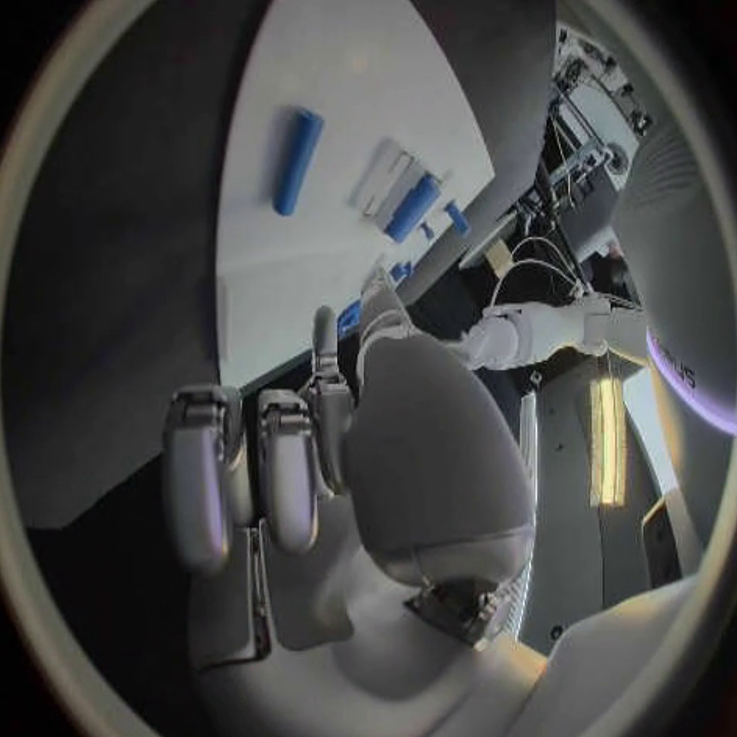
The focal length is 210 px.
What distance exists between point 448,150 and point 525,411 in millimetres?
3093

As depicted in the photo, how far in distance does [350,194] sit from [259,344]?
0.585ft

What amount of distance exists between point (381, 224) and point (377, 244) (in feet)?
0.202

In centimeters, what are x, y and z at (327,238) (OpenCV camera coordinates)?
(-3.7, -9.5, 17.5)

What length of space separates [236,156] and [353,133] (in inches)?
2.87

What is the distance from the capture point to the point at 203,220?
0.086 metres

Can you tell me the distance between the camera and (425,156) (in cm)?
15.4

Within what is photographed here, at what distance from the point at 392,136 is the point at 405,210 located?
5.9 centimetres

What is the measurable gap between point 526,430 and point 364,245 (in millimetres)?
2848

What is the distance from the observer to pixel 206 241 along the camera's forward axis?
0.319 ft

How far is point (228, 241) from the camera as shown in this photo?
4.19 inches

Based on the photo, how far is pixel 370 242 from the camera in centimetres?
23.3

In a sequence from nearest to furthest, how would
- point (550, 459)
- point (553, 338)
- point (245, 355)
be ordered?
point (245, 355) < point (553, 338) < point (550, 459)

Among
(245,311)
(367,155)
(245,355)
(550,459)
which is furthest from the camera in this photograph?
(550,459)

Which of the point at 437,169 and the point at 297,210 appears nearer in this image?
the point at 297,210

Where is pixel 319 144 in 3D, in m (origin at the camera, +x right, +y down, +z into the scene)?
(-0.029, -0.106, 0.095)

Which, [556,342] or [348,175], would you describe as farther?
[556,342]

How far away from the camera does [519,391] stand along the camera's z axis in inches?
101.41

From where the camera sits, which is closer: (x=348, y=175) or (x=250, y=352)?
(x=348, y=175)

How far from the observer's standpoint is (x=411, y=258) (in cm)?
35.8

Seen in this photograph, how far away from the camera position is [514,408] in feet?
7.658

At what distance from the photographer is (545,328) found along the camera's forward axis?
1.127 ft

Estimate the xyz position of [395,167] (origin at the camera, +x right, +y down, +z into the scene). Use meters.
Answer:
(0.021, -0.122, 0.131)
